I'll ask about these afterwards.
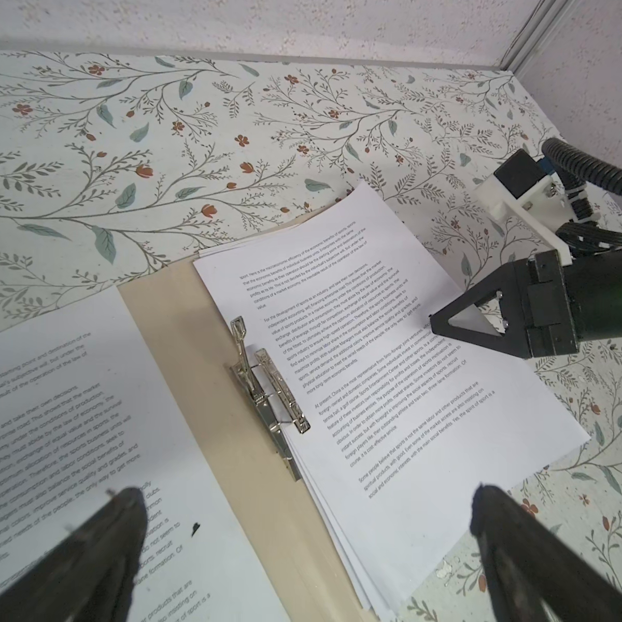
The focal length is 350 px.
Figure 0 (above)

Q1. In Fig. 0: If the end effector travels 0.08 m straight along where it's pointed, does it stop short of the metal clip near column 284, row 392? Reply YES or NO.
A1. YES

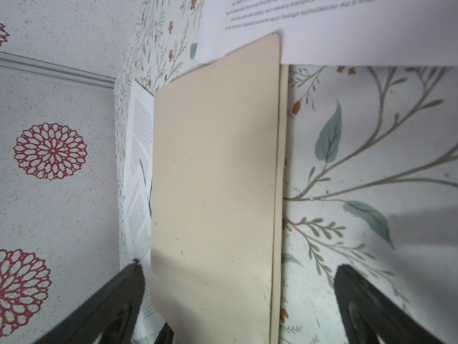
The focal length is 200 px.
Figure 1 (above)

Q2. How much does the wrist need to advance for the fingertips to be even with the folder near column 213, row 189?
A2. Approximately 0.103 m

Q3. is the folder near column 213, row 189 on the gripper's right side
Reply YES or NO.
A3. NO

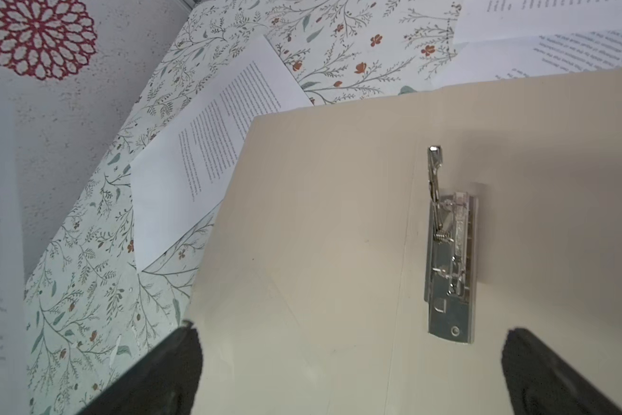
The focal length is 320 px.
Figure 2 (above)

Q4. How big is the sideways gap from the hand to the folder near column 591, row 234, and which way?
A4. Right 0.160 m

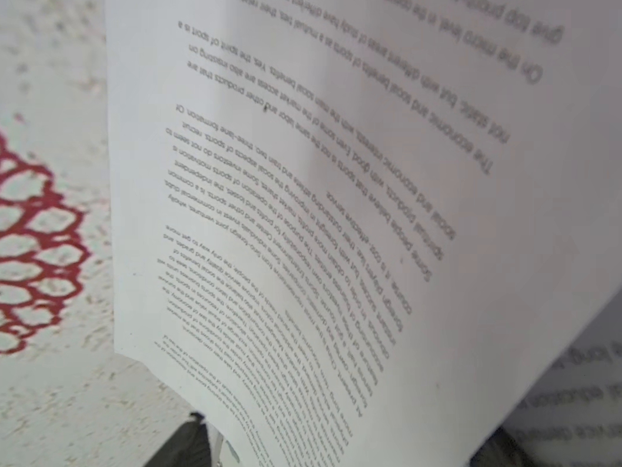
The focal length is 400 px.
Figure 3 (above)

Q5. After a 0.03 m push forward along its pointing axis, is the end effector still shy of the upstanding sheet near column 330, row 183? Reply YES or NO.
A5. YES

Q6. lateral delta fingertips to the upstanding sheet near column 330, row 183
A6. Left 0.002 m

